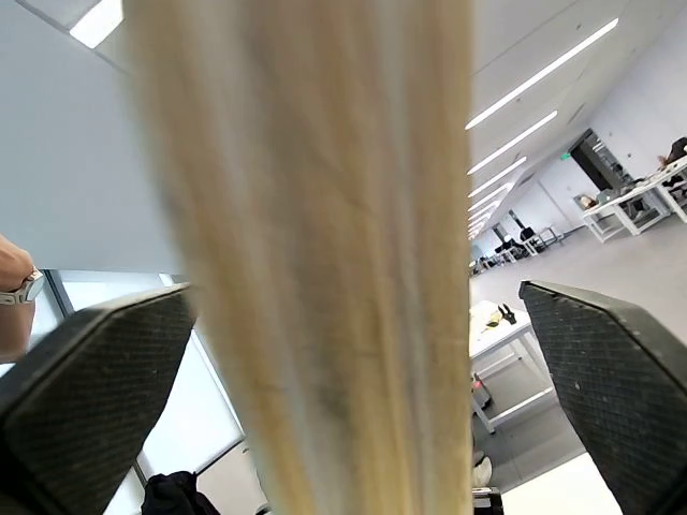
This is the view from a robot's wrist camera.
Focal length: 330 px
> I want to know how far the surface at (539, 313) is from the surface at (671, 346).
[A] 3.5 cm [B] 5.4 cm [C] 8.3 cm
A
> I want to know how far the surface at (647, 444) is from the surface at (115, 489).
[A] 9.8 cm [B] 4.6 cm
A
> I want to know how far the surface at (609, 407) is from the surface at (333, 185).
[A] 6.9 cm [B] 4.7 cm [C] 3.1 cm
A
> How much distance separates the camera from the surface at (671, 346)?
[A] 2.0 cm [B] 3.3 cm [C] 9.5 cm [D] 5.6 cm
D
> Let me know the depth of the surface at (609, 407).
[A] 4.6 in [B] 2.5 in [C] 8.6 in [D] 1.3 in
B
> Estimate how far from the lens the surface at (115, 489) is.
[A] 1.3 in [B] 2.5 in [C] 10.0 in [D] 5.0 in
B
